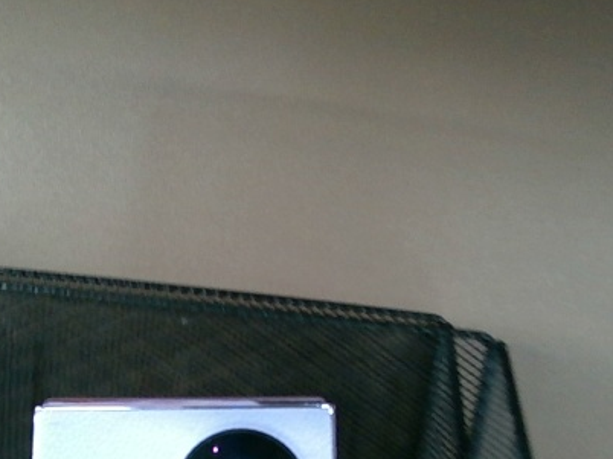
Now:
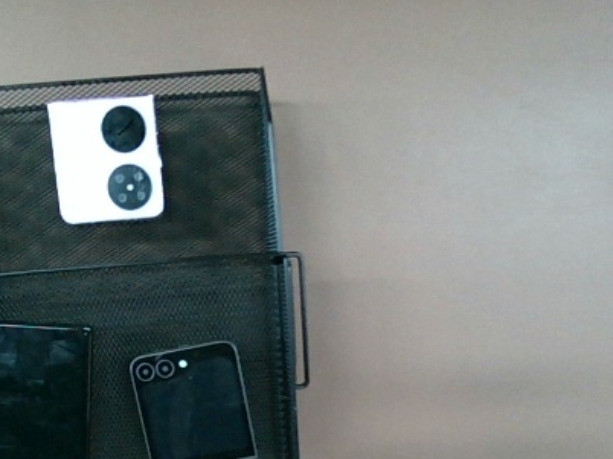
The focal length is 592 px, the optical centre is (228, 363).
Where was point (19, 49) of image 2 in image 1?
[56, 174]
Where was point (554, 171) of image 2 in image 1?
out of view
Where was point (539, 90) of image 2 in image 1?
out of view
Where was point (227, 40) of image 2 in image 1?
[411, 224]
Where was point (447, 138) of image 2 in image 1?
out of view
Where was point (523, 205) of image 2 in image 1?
out of view
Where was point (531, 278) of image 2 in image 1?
out of view
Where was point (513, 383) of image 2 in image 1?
out of view
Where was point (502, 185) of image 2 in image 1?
out of view
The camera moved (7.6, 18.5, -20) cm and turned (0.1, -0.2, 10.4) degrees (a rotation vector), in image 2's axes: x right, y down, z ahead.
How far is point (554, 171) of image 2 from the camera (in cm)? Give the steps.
Same point in image 1: out of view, so can't triangulate
Estimated depth ~ 50.4 cm
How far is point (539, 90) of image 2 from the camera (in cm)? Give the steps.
Same point in image 1: out of view, so can't triangulate
Estimated depth ~ 49.2 cm
